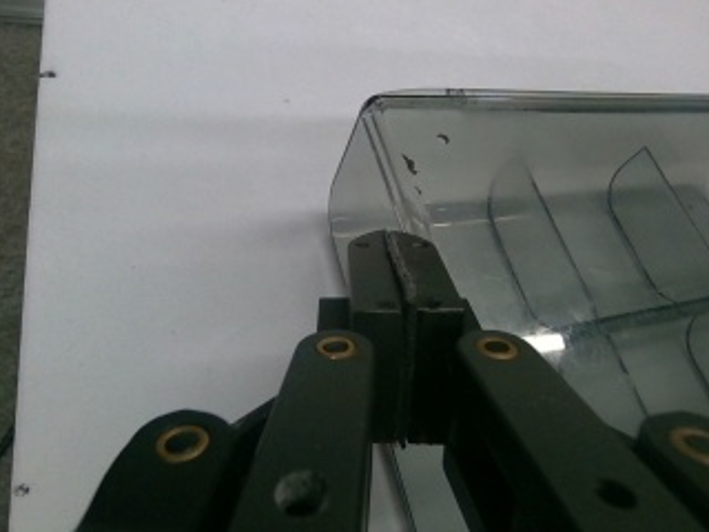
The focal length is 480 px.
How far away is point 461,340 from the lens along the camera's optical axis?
0.077 m

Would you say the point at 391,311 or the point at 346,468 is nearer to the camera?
the point at 346,468

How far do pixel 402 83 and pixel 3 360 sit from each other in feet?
2.634

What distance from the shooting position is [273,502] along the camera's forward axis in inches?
1.87

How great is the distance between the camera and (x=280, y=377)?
5.24 inches

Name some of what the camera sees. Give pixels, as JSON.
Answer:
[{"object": "box", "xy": [586, 222]}]

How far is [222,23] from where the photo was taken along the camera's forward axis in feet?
0.613

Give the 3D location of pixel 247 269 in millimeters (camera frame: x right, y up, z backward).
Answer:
(-33, -1, -145)

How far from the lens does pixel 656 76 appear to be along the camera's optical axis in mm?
264

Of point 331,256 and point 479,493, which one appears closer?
point 479,493

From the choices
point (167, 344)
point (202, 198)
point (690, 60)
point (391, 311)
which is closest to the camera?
point (391, 311)

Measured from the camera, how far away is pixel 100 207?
140 millimetres

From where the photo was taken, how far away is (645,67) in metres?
0.264

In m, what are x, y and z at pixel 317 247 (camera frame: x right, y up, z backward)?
(-0.012, 0.006, -0.155)

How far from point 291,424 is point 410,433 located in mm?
32

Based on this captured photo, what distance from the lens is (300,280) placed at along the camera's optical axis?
14.8 cm

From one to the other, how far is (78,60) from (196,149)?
52mm

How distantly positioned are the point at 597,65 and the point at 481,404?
24.8 centimetres
